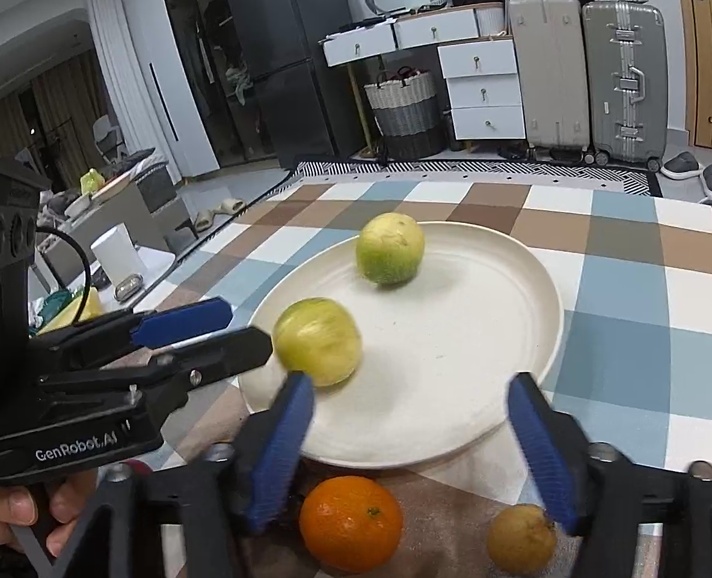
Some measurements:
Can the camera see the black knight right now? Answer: No.
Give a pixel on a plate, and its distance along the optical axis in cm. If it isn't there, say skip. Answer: (513,294), 23.5 centimetres
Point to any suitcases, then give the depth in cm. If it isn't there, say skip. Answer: (554,77), 127.2 centimetres
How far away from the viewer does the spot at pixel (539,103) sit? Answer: About 139.9 centimetres.
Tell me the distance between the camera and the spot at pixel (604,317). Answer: About 20.0 centimetres.
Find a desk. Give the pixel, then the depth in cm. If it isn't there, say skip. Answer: (693,294), 18.0 centimetres
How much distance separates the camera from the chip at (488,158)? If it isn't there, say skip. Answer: skip
